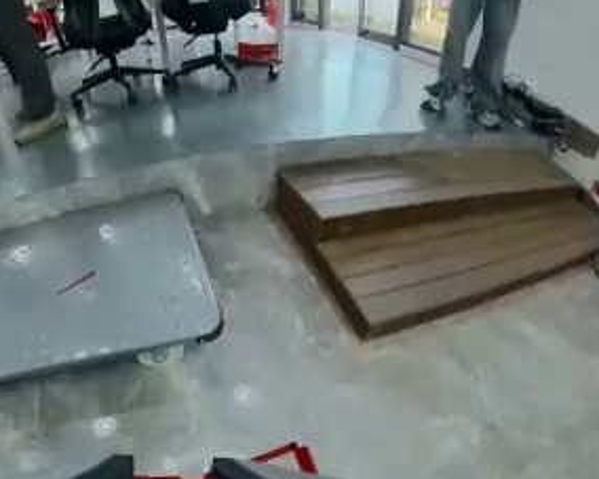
Input: At which pixel can you see a low wooden platform, and how far away, in centimeters?
Output: (443, 239), 123 cm
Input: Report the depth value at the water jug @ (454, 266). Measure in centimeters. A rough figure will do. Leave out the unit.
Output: water jug not visible
